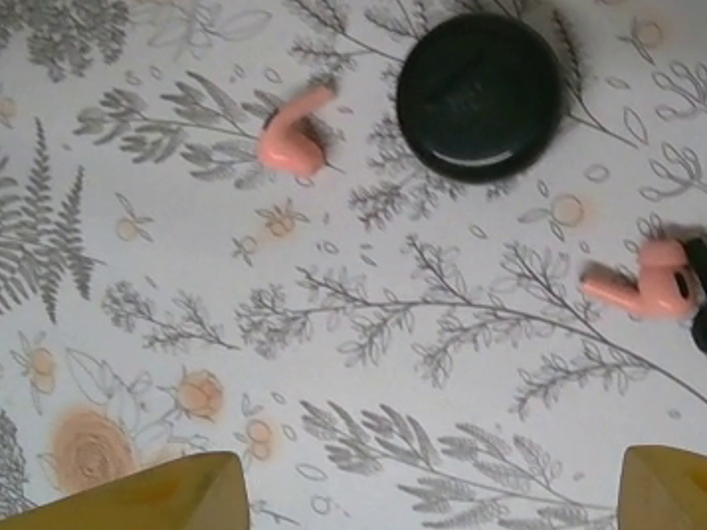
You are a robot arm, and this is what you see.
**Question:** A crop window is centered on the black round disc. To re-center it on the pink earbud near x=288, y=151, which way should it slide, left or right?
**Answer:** left

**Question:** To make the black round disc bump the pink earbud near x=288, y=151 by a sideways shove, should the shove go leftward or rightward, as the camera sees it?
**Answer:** leftward

